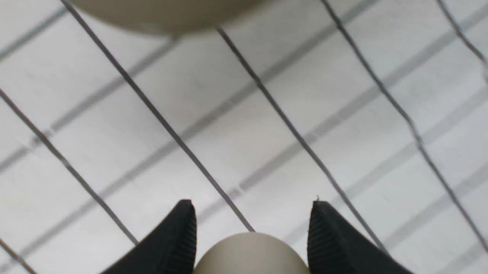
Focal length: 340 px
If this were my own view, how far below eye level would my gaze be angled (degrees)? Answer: 81°.
